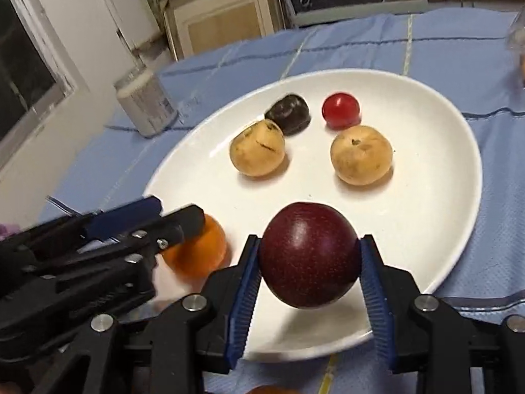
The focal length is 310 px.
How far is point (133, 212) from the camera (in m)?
0.188
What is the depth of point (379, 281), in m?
0.088
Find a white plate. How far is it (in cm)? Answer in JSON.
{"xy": [446, 188], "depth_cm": 18.1}
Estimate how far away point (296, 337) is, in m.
0.148
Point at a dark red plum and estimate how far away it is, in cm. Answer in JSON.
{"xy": [309, 262], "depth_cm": 10.2}
